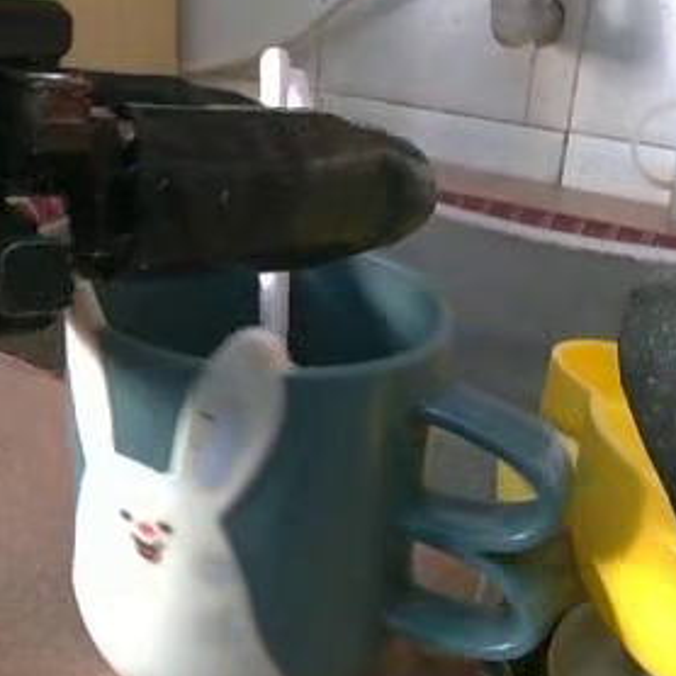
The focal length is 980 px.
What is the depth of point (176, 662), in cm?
20.3
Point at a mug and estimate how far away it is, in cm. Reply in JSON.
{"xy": [256, 509], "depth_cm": 18.1}
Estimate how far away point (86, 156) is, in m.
0.149
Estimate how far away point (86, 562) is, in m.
0.215
